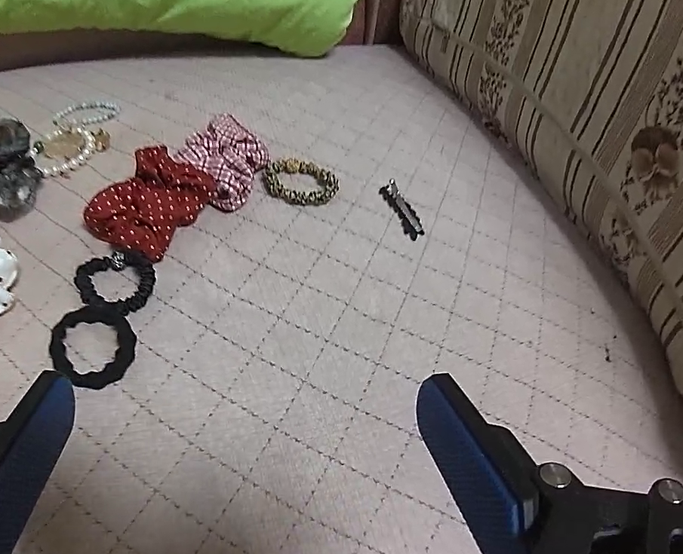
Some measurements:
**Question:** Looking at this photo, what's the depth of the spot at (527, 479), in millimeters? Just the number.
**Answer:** 76

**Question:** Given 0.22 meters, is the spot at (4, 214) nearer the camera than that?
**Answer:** Nope

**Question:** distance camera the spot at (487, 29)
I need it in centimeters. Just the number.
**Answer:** 48.9

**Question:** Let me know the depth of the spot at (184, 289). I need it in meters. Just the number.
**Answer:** 0.298

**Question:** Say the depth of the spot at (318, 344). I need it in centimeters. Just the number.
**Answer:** 28.7

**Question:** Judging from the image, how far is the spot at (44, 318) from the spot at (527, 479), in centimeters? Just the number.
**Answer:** 29.0

